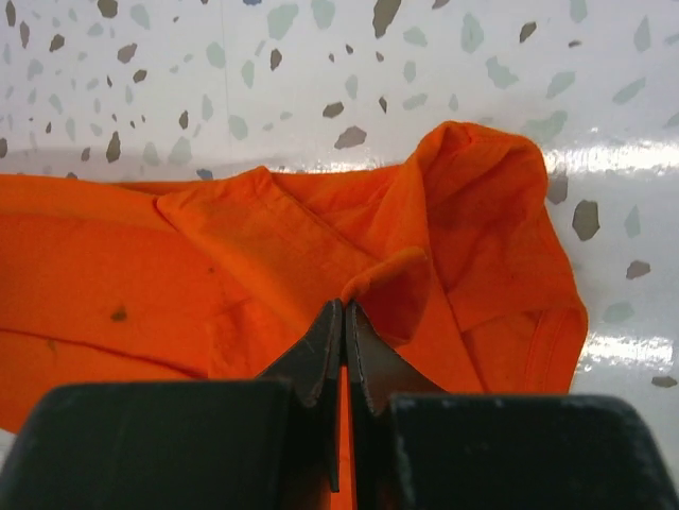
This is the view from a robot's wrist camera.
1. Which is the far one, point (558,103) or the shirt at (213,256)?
the shirt at (213,256)
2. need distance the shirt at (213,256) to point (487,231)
~0.168 meters
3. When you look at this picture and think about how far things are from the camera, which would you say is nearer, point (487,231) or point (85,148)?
point (487,231)
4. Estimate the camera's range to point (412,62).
~0.230 meters
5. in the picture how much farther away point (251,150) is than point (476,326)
~0.046 meters
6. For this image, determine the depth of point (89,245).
~0.340 meters
